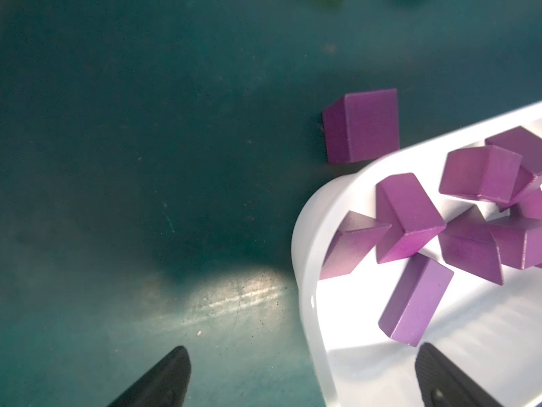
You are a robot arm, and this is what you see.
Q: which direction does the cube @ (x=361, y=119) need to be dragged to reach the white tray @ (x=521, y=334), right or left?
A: right
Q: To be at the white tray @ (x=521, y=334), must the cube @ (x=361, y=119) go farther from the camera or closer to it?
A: farther
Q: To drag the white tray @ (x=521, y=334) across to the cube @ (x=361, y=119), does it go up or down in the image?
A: up
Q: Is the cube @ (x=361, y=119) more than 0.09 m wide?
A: no
